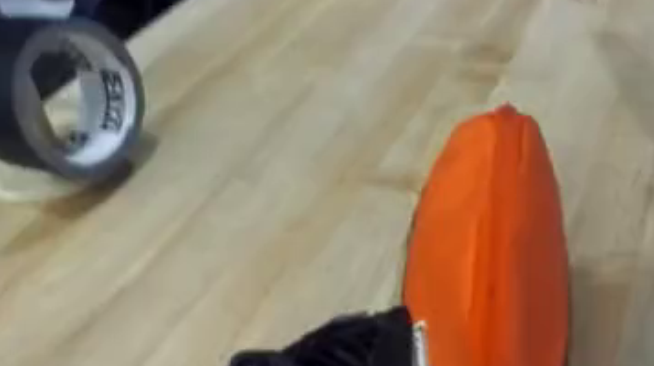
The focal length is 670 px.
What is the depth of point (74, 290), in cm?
38.2
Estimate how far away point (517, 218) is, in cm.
29.5
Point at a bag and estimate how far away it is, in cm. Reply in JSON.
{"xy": [488, 352], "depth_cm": 24.8}
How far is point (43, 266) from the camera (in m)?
0.40
